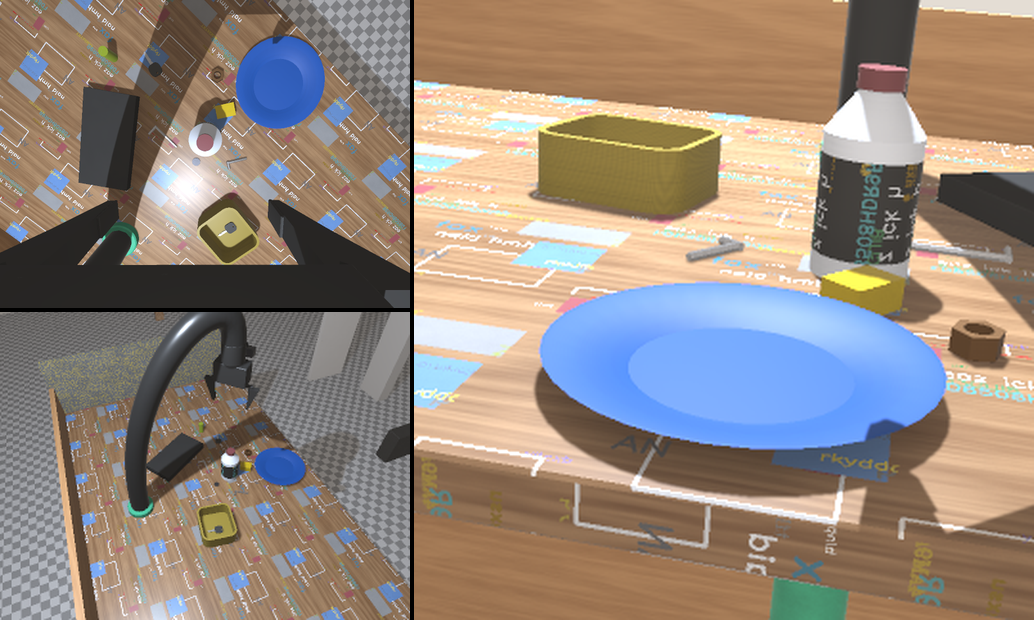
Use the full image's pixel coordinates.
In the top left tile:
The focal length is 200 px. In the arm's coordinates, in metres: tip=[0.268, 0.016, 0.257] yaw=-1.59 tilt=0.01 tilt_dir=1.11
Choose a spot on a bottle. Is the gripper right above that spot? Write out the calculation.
Bottle: pixel (205, 139)
Where the gripper would land: (203, 150)
Offset right in the image ≈ 0.005 m
Offset up in the image ≈ 0.022 m
Image right, in the arm's axes = (cos(yaw), sin(yaw)) = (cos(-1.59), sin(-1.59)) = (-0.019, -1.000)
Image up, in the arm's axes = (-sin(yaw), cos(yaw)) = (1.000, -0.019)
Move = offset right * image right + offset up * image up = 0.005 * (-0.019, -1.000) + 0.022 * (1.000, -0.019) = (0.022, -0.005) m
Goal = tip + move = (0.268, 0.016) + (0.022, -0.005) = (0.290, 0.011) m
Length of the move = sqrt(0.022^2 + (-0.005)^2) = 0.023 m
Lined up (within 0.02 m)? 0.023 >= 0.02, so no
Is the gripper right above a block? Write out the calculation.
Block: pixel (225, 110)
Where the gripper would land: (203, 150)
Offset right in the image ≈ 0.048 m
Offset up in the image ≈ 0.073 m
Image right, in the arm's axes = (cos(yaw), sin(yaw)) = (cos(-1.59), sin(-1.59)) = (-0.019, -1.000)
Image up, in the arm's axes = (-sin(yaw), cos(yaw)) = (1.000, -0.019)
Move = offset right * image right + offset up * image up = 0.048 * (-0.019, -1.000) + 0.073 * (1.000, -0.019) = (0.072, -0.049) m
Goal = tip + move = (0.268, 0.016) + (0.072, -0.049) = (0.340, -0.033) m
Length of the move = sqrt(0.072^2 + (-0.049)^2) = 0.087 m
Lined up (within 0.02 m)? 0.087 >= 0.02, so no
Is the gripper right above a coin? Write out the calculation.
Coin: pixel (196, 162)
Where the gripper would land: (203, 150)
Offset right in the image ≈ -0.020 m
Offset up in the image ≈ -0.048 m
Image right, in the arm's axes = (cos(yaw), sin(yaw)) = (cos(-1.59), sin(-1.59)) = (-0.019, -1.000)
Image up, in the arm's axes = (-sin(yaw), cos(yaw)) = (1.000, -0.019)
Move = offset right * image right + offset up * image up = -0.020 * (-0.019, -1.000) + (-0.048) * (1.000, -0.019) = (-0.048, 0.021) m
Goal = tip + move = (0.268, 0.016) + (-0.048, 0.021) = (0.220, 0.037) m
Length of the move = sqrt((-0.048)^2 + 0.021^2) = 0.052 m
Lined up (within 0.02 m)? 0.052 >= 0.02, so no
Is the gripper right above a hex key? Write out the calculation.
Hex key: pixel (234, 161)
Where the gripper would land: (203, 150)
Offset right in the image ≈ 0.073 m
Offset up in the image ≈ -0.046 m
Image right, in the arm's axes = (cos(yaw), sin(yaw)) = (cos(-1.59), sin(-1.59)) = (-0.019, -1.000)
Image up, in the arm's axes = (-sin(yaw), cos(yaw)) = (1.000, -0.019)
Move = offset right * image right + offset up * image up = 0.073 * (-0.019, -1.000) + (-0.046) * (1.000, -0.019) = (-0.047, -0.072) m
Goal = tip + move = (0.268, 0.016) + (-0.047, -0.072) = (0.221, -0.056) m
Length of the move = sqrt((-0.047)^2 + (-0.072)^2) = 0.086 m
Lined up (within 0.02 m)? 0.086 >= 0.02, so no
